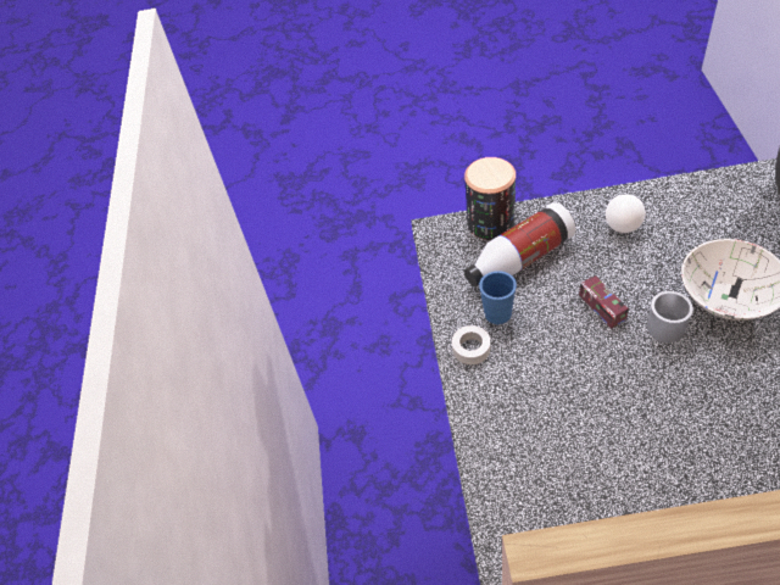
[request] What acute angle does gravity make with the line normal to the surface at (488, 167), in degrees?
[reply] 0 deg.
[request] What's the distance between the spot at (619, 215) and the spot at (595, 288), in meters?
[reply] 0.131 m.
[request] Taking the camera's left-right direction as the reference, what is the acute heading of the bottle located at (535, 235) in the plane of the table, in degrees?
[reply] 35 deg.
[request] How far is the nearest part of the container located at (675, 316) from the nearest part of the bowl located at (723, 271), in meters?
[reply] 0.006 m.
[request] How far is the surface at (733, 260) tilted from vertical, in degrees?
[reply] 38 deg.
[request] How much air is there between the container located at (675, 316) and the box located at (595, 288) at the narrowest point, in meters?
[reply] 0.027 m.
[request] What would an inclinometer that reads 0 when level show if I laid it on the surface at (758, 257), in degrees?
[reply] 59 deg.
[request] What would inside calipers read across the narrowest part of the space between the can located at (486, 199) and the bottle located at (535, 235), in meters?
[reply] 0.017 m.
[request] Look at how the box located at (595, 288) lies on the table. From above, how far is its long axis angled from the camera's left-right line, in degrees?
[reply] 61 deg.
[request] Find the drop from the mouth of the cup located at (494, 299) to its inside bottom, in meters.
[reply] 0.061 m.
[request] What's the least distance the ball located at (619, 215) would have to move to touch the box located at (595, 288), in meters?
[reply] 0.100 m.
